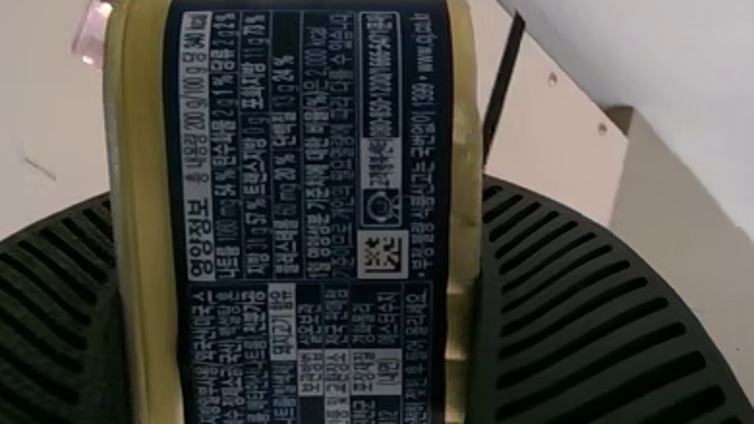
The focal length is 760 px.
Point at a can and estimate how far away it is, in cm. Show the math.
Position in the image: (294, 132)
Edge pixels: (120, 284), (479, 256)
Size in pixels = sqrt((479 - 120)^2 + (284 - 256)^2) = 360 px
Real size ≈ 4.8 cm
Depth = focal length * real size / size in pixels = 760 * 4.8 / 360 = 10.1 cm
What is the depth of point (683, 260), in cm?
116.7
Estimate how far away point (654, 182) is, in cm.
105.9
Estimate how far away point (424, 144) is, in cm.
9.8
